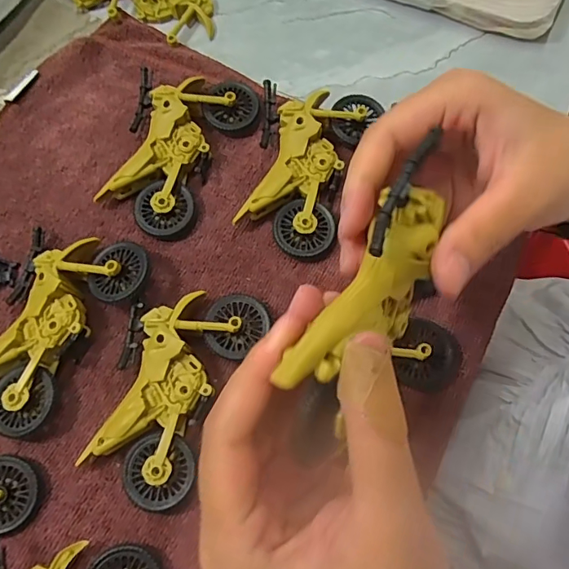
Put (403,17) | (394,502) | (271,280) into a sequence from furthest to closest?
(403,17) > (271,280) > (394,502)

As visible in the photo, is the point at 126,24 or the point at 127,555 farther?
the point at 126,24

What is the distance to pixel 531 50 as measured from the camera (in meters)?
0.350

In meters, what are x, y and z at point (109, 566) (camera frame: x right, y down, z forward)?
(-0.084, 0.135, 0.231)

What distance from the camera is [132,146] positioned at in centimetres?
31.9

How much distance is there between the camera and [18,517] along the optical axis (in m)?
0.240

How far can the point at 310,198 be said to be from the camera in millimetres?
290

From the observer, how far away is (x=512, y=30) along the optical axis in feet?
1.134

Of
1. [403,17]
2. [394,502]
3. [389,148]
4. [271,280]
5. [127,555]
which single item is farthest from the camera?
[403,17]

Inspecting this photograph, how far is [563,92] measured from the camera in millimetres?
343

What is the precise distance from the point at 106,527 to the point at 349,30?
36.2 cm

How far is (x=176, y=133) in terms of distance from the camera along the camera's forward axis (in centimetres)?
30.4

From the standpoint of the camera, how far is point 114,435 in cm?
24.3

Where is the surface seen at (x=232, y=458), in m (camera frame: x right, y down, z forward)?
(-0.015, 0.051, 0.140)

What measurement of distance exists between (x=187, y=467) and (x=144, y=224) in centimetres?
14.2

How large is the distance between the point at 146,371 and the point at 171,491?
2.44 inches

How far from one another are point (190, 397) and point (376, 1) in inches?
12.57

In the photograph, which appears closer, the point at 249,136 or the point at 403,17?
the point at 249,136

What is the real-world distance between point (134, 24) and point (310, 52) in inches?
5.11

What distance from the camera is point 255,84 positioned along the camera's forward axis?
0.339m

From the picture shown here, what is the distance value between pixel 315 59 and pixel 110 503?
0.316m

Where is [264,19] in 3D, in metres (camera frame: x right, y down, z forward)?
(-0.015, -0.199, 0.363)

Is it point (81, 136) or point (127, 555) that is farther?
point (81, 136)
